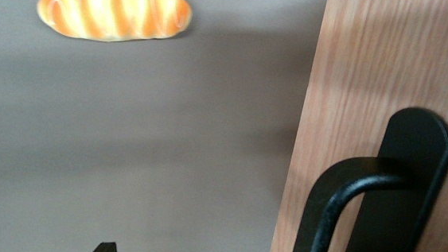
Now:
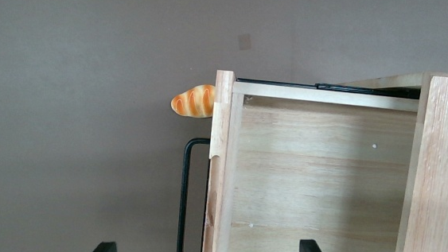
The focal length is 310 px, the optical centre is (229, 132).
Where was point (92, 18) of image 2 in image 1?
out of view
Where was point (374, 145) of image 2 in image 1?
out of view
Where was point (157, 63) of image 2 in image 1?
out of view
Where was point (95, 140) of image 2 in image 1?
out of view
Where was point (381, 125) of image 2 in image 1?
out of view
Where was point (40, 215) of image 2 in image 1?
out of view
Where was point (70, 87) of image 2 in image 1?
out of view
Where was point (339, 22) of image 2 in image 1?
out of view
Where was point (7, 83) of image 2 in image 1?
out of view
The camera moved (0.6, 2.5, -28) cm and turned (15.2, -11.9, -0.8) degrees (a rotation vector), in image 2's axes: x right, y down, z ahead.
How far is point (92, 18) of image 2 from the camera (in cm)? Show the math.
Match in image 1: out of view, so can't triangulate
Depth by eye ≈ 61.4 cm
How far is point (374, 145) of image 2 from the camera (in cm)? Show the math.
Match in image 1: out of view, so can't triangulate
Depth by eye ≈ 41.5 cm
